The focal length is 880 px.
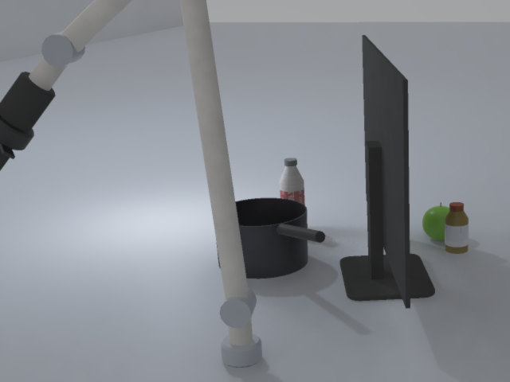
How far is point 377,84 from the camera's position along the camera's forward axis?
1696mm

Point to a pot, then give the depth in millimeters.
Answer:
(274,240), 1788 millimeters

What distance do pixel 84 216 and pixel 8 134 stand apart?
92.0 centimetres

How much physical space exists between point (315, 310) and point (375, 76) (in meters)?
0.472

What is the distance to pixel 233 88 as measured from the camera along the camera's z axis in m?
4.082

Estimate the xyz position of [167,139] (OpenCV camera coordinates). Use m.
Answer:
(-0.311, -0.183, 3.124)

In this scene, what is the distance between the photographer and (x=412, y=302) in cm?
165.3

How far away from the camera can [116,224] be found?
2.214 meters

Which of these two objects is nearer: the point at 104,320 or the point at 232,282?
the point at 232,282

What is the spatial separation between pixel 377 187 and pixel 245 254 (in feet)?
1.019

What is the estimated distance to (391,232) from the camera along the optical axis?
1.593m

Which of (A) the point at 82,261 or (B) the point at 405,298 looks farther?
(A) the point at 82,261

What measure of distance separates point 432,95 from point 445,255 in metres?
1.854

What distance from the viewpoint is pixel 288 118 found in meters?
3.359

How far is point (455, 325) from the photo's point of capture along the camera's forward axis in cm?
154.8

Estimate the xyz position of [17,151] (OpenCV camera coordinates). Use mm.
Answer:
(-834, -139, 3083)

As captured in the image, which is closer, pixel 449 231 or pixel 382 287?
pixel 382 287

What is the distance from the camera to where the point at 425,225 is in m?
1.950
